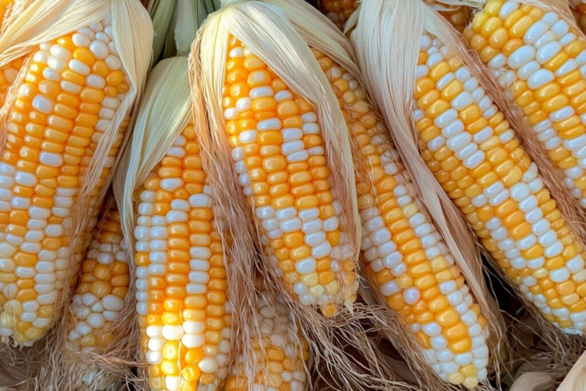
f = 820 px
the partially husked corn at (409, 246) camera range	379 millimetres
